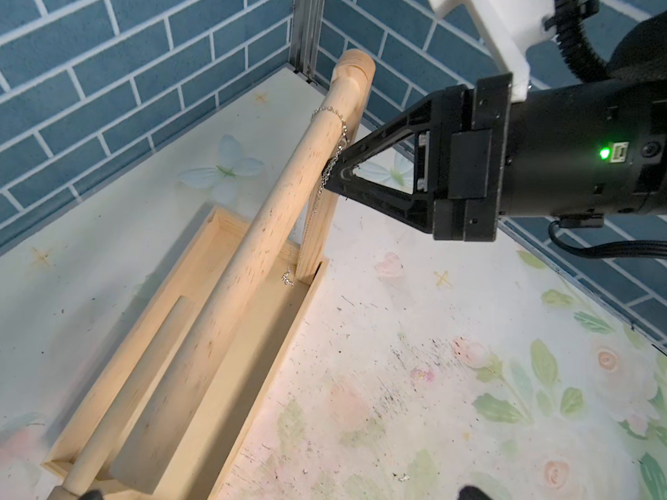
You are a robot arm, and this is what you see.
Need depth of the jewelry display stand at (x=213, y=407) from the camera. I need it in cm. 34.0 cm.
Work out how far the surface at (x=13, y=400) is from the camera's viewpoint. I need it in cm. 30.1 cm.
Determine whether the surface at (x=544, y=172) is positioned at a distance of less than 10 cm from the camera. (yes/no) No.
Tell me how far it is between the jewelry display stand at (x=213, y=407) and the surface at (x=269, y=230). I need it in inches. 10.0 in.
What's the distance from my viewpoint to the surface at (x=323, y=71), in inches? 25.6 in.
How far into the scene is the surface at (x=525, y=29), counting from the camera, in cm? 19.4 cm.
